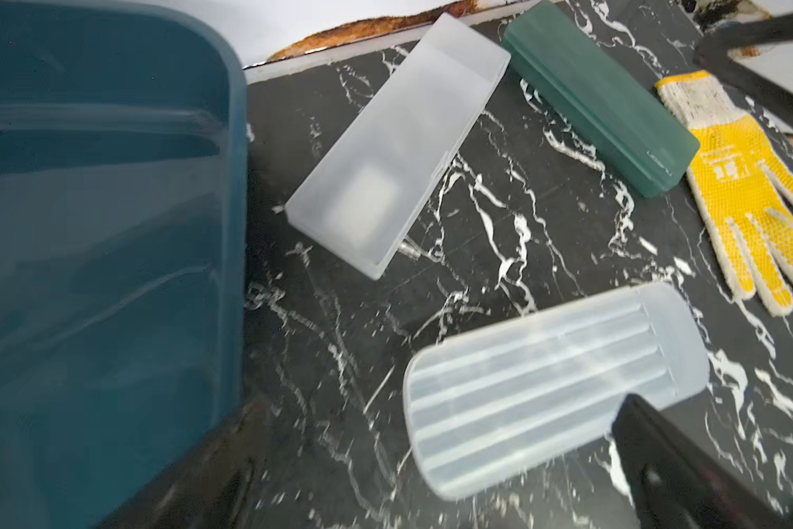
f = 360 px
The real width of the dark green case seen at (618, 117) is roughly 7.2 centimetres.
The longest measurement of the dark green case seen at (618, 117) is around 19.3 centimetres.
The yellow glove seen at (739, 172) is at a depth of 34.8 centimetres.
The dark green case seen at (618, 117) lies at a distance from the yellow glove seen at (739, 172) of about 14.8 centimetres.
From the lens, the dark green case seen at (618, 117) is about 30.8 centimetres away.
